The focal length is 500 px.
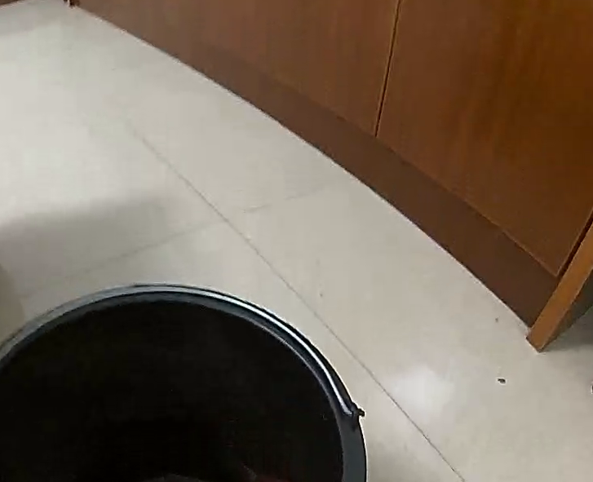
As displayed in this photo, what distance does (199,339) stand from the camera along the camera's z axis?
0.349 m

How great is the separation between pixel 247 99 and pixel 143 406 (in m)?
0.892

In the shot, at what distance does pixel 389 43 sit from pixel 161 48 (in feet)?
2.999

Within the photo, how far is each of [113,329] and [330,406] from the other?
0.530 feet

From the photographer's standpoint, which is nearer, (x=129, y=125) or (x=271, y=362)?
(x=271, y=362)

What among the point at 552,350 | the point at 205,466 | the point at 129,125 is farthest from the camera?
the point at 129,125

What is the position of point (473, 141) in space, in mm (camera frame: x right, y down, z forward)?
(253, -149, 678)

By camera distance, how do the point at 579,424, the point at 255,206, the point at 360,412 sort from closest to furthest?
the point at 360,412
the point at 579,424
the point at 255,206

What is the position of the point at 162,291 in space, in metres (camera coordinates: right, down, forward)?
(-0.091, 0.033, 0.331)

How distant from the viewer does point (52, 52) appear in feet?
4.807

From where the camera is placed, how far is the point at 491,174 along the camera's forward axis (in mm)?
670

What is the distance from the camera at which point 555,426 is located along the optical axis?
0.561 m

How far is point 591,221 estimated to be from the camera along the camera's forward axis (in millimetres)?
554

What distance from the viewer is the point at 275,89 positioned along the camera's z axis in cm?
103.5

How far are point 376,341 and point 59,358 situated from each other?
1.386ft

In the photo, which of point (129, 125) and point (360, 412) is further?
point (129, 125)

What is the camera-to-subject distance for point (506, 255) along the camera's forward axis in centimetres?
69.2

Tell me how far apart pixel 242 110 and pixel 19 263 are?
0.630 metres

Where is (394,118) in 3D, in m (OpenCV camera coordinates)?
(0.161, -0.202, 0.791)

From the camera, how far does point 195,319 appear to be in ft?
1.106

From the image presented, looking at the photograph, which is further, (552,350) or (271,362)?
(552,350)

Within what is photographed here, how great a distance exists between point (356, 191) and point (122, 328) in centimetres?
63.1

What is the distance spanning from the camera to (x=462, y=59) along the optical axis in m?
0.641
